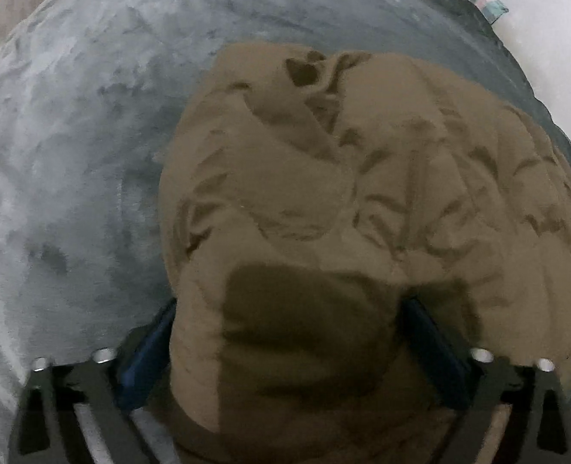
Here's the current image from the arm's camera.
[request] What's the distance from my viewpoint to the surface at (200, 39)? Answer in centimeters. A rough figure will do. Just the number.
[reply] 19
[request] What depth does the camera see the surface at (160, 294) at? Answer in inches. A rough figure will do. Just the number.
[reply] 4
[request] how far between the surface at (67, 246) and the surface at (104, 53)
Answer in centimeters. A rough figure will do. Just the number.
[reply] 18
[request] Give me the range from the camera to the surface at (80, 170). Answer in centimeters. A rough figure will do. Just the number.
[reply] 11
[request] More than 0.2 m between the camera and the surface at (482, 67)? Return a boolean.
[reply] True
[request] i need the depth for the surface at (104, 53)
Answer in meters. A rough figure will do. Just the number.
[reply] 0.15
